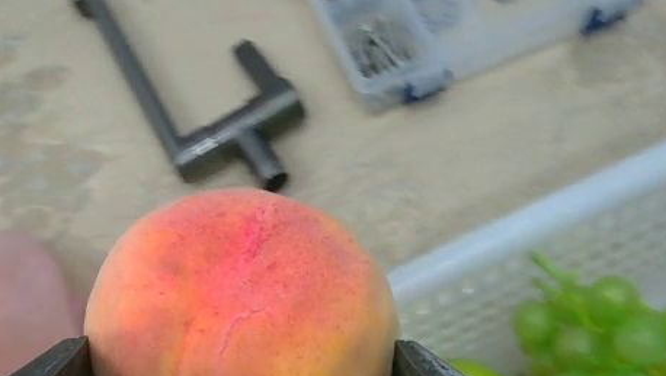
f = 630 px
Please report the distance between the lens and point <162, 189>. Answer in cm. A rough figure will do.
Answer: 40
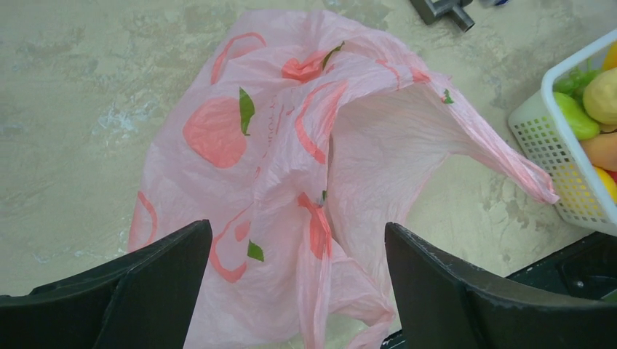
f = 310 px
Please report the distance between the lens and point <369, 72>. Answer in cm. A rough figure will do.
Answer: 24
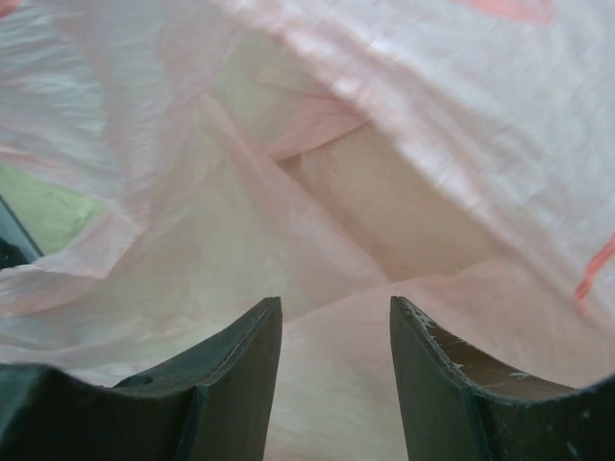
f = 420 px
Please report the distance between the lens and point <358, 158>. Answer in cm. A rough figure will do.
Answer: 29
